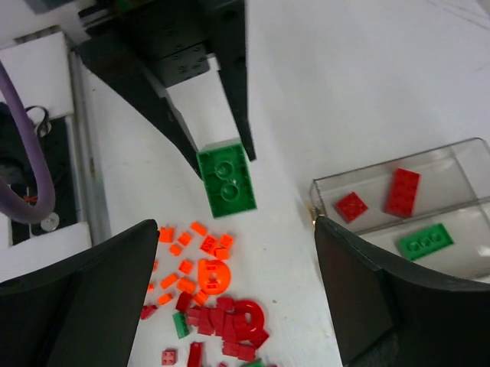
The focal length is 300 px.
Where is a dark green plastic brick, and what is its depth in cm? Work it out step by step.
Position in the image: (179, 317)
Edges: (177, 313), (184, 336)
Size in pixels = sqrt((184 - 177)**2 + (336 - 313)**2) = 24 px
Real size ~ 3.0 cm
Distance from the camera = focal length * real size / size in pixels = 300 * 3.0 / 24 = 37.5 cm
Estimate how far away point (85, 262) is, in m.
0.090
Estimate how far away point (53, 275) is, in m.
0.080
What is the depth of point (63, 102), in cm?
53.7
